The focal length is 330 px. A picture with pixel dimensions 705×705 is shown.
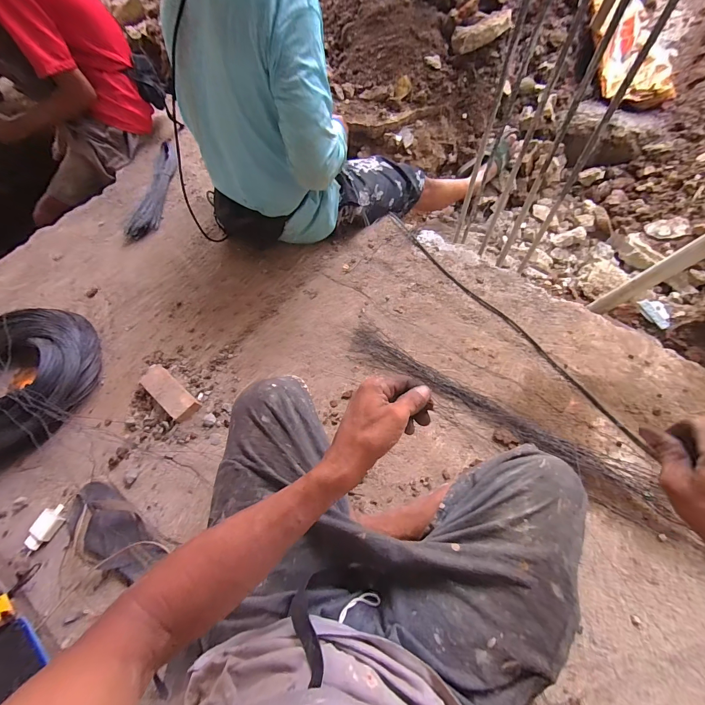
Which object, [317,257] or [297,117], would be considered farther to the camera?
[317,257]

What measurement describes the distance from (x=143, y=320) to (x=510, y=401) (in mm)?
877

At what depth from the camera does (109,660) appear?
212mm

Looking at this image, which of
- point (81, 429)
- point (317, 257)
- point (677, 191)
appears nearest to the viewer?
point (81, 429)

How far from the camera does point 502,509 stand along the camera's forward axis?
1.438 ft

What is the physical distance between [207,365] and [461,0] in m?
1.47

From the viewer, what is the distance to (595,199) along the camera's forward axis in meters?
1.22

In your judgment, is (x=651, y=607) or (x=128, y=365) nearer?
(x=651, y=607)

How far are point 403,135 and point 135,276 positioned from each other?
995 mm

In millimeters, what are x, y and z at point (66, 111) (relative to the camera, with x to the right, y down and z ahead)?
(-858, -724, 989)

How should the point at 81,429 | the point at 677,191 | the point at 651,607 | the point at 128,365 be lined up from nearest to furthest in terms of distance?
the point at 651,607 < the point at 81,429 < the point at 128,365 < the point at 677,191

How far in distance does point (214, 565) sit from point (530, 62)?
1.72 m

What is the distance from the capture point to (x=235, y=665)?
35.4 cm

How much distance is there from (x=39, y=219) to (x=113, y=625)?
138.3cm

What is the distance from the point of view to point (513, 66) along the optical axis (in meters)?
1.24

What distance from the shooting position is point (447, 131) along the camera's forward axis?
1236 millimetres

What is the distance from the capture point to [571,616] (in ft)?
1.27

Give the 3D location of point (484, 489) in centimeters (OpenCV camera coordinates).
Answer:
(18.8, 19.6, 47.1)

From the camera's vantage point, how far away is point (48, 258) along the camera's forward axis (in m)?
0.89

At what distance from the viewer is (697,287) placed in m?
0.96

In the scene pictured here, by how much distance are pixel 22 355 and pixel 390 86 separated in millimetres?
1360

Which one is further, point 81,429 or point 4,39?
point 4,39

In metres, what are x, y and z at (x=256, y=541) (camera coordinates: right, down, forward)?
(-0.082, 0.160, 0.280)
